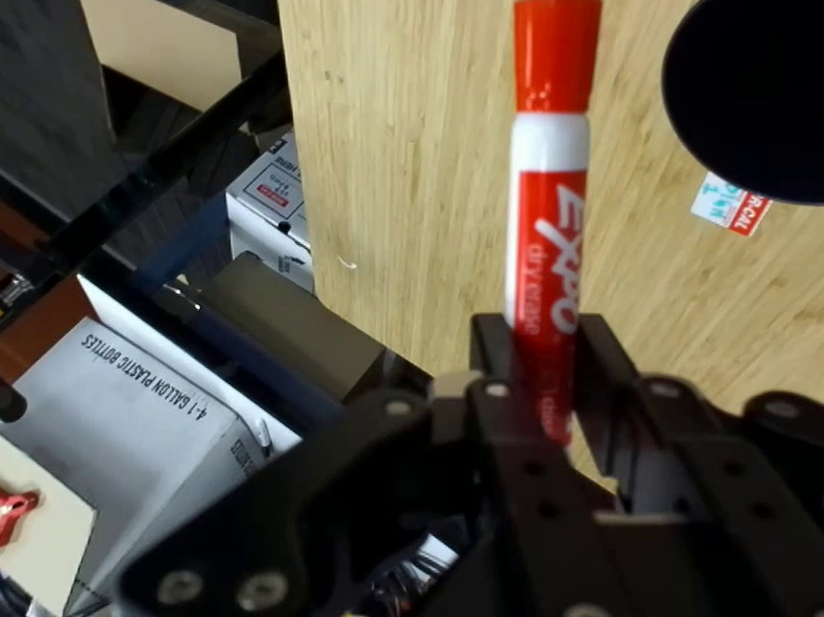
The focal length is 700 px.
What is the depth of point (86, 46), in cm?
221.0
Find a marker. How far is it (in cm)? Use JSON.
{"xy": [555, 14], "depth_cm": 13.3}
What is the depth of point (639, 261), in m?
0.493
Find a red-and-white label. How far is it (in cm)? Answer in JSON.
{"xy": [551, 191], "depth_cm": 14.4}
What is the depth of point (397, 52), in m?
0.487
